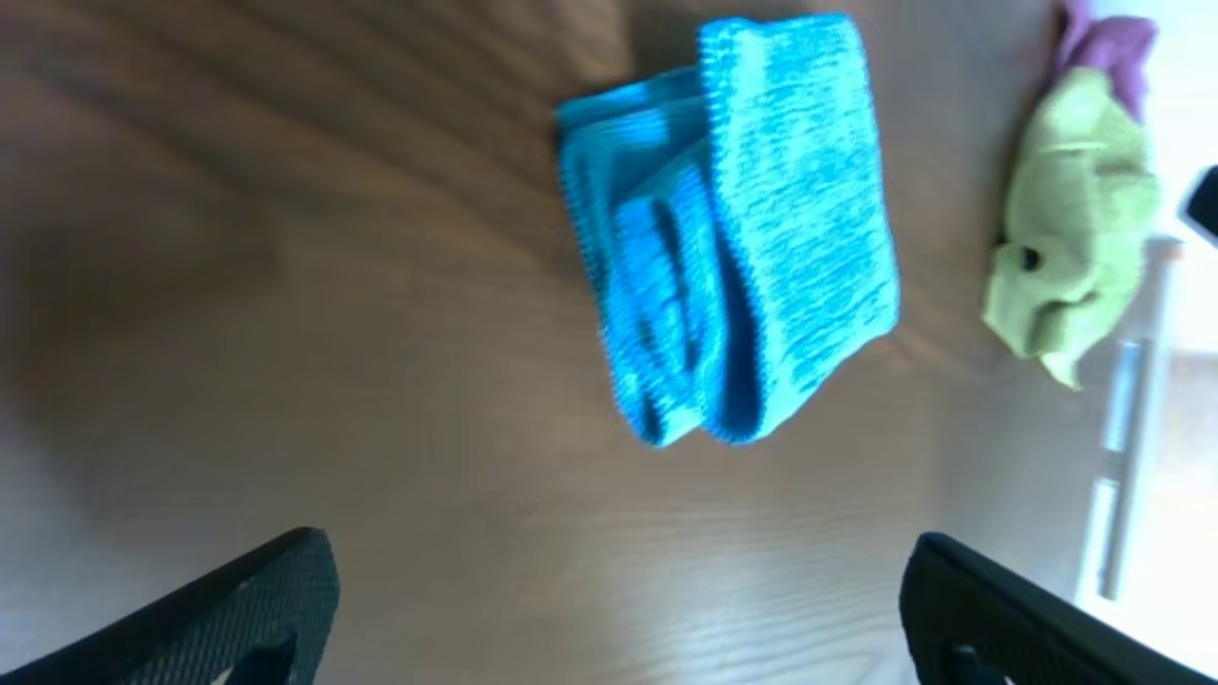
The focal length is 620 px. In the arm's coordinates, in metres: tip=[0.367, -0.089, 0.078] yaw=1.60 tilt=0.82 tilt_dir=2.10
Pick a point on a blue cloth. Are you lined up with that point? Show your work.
Blue cloth: pixel (720, 174)
Spot straight below the gripper: (372, 445)
Offset right in the image ≈ 0.077 m
Offset up in the image ≈ 0.073 m
Image right, in the arm's axes = (cos(yaw), sin(yaw)) = (cos(1.60), sin(1.60)) = (-0.029, 1.000)
Image up, in the arm's axes = (-sin(yaw), cos(yaw)) = (-1.000, -0.029)
Move = offset right × image right + offset up × image up = 0.077 × (-0.029, 1.000) + 0.073 × (-1.000, -0.029) = (-0.075, 0.075) m
Target = tip + move = (0.367, -0.089) + (-0.075, 0.075) = (0.292, -0.014) m
Distance to move = √((-0.075)² + 0.075²) = 0.106 m
Lined up (within 0.02 m)? 0.106 ≥ 0.02, so no
